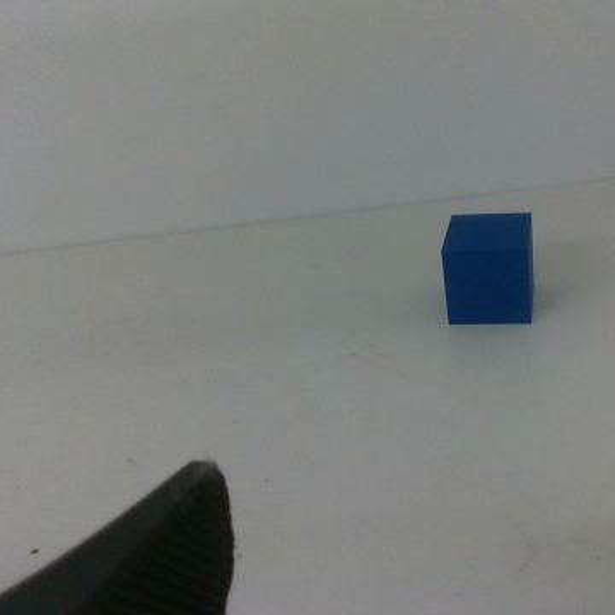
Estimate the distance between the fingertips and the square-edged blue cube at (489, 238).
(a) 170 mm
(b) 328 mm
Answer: b
